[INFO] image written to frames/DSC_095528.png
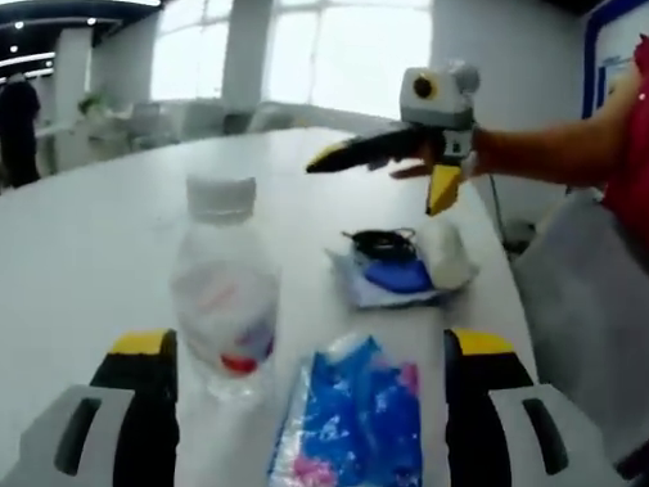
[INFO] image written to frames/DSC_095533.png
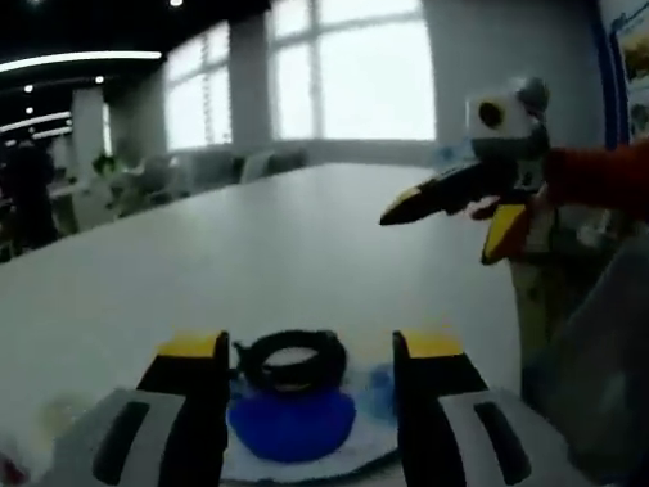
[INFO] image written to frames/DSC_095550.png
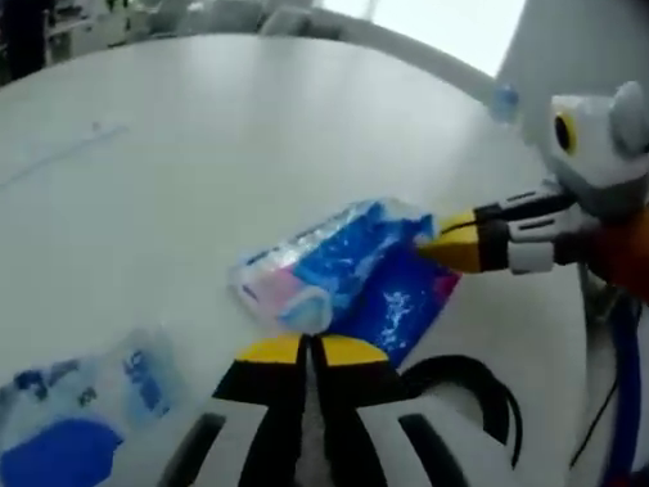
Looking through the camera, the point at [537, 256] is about 0.126 m away.
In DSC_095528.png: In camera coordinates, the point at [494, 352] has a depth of 0.081 m.
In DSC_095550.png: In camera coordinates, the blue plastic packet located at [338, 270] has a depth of 0.151 m.
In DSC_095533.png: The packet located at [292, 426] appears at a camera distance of 0.194 m.
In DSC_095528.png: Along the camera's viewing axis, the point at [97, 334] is 0.190 m out.
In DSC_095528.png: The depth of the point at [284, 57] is 2.426 m.
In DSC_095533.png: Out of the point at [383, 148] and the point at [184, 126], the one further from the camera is the point at [184, 126].
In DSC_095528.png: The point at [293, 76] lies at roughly 2.490 m from the camera.
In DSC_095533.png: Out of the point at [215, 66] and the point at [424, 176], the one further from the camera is the point at [215, 66].
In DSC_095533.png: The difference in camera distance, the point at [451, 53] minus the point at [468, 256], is 1.136 m.
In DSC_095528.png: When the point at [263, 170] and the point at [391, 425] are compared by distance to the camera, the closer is the point at [391, 425].
